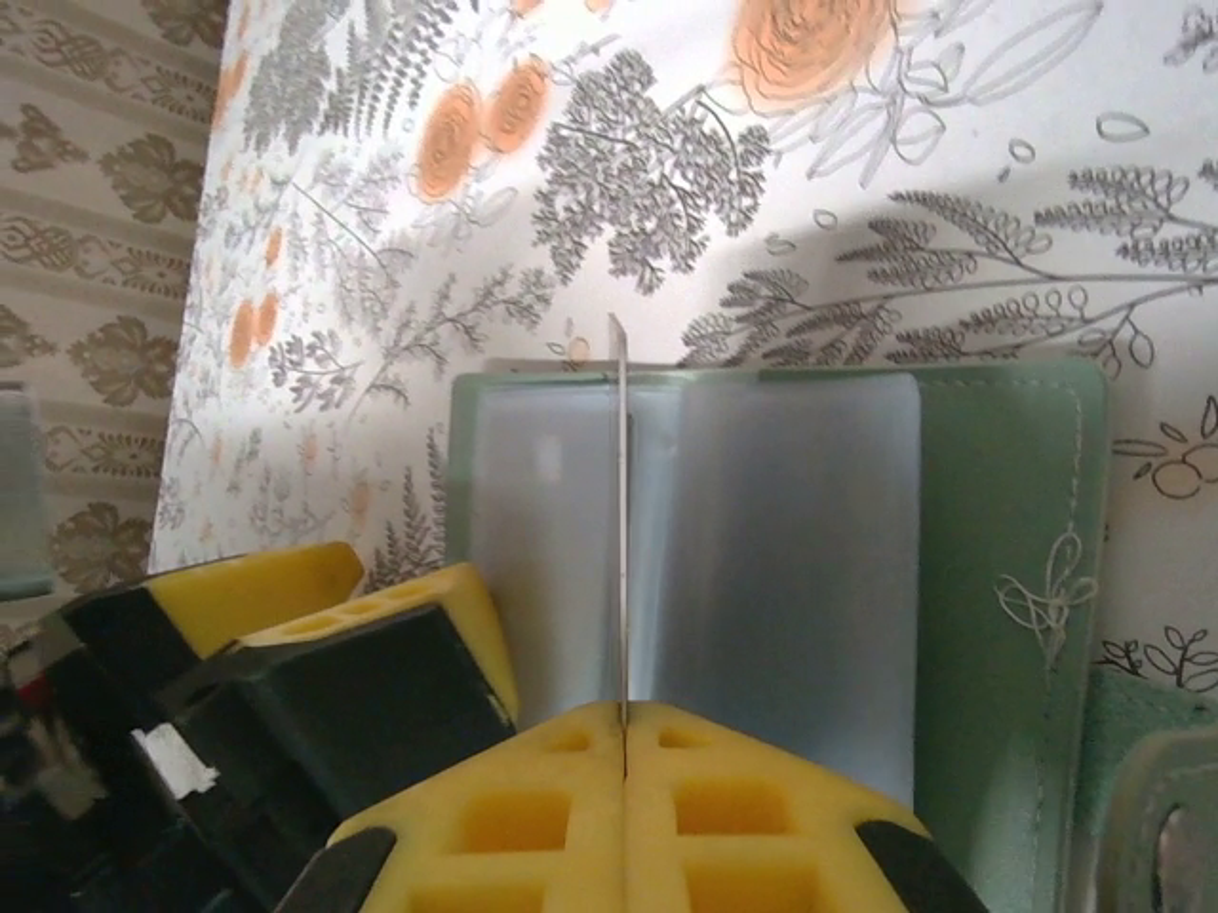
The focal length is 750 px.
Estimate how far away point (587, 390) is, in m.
0.176
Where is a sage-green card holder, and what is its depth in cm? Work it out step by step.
Location: (1013, 428)
Edge pixels: (917, 639), (1090, 635)
Apparent size = √((1090 - 917)² + (639 - 635)²) = 173 px
Actual size ≈ 2.4 cm
Distance = focal length × actual size / apparent size = 750 × 2.4 / 173 = 10.4 cm
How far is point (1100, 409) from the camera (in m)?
0.103
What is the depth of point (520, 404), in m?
0.195
